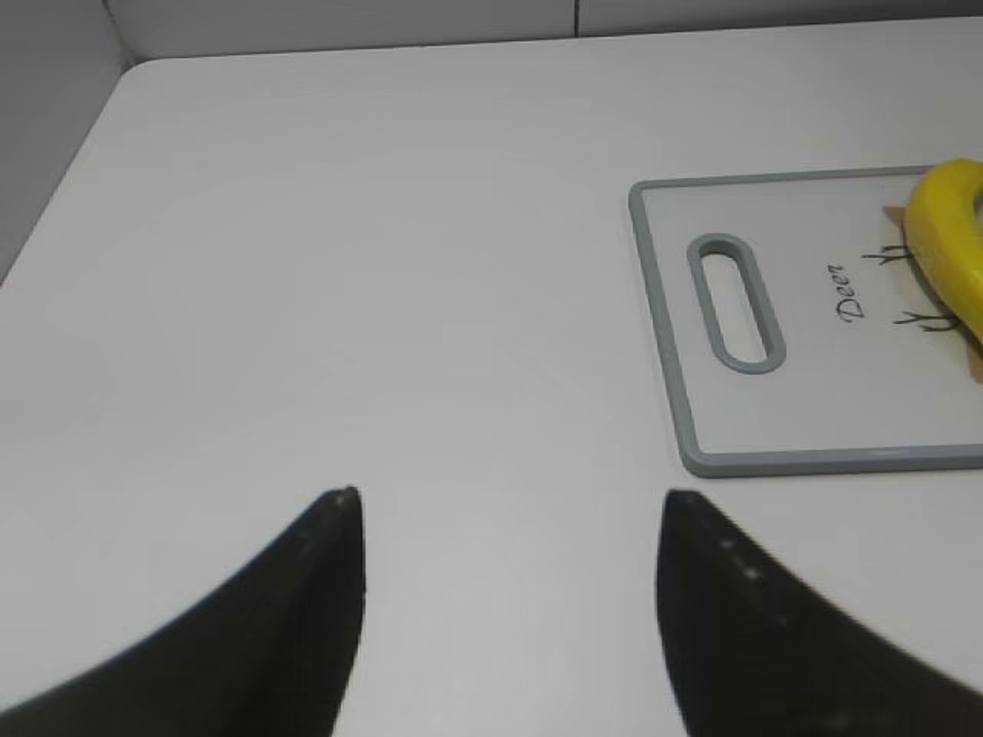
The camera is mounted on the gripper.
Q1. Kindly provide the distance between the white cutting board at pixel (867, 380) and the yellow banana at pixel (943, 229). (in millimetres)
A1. 103 mm.

